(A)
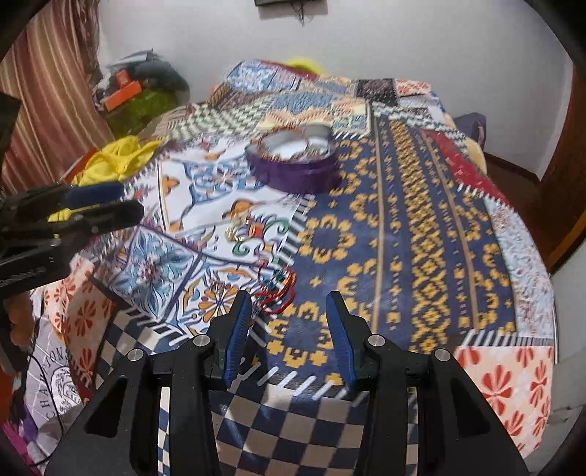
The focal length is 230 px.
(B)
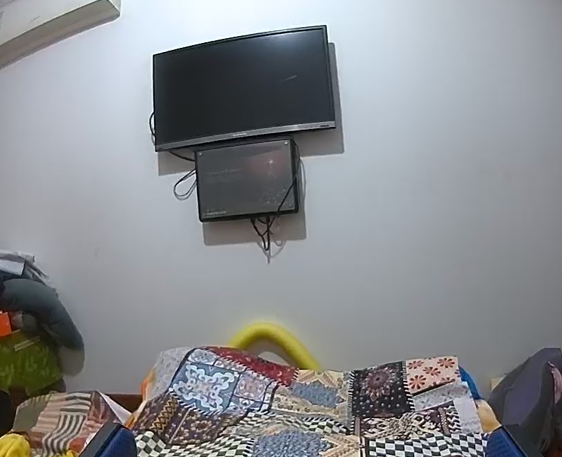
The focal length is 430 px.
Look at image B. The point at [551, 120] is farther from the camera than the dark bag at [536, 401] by 25.9 centimeters.
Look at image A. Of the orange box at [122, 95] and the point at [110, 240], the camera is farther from the orange box at [122, 95].
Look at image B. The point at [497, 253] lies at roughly 154.8 centimeters from the camera.
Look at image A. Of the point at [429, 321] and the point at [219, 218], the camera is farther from the point at [219, 218].
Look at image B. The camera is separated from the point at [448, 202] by 157.8 centimeters.
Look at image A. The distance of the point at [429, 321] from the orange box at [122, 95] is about 177.8 centimeters.
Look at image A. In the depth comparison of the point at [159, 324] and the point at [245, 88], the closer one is the point at [159, 324].
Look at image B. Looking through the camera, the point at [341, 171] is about 164.2 centimeters away.
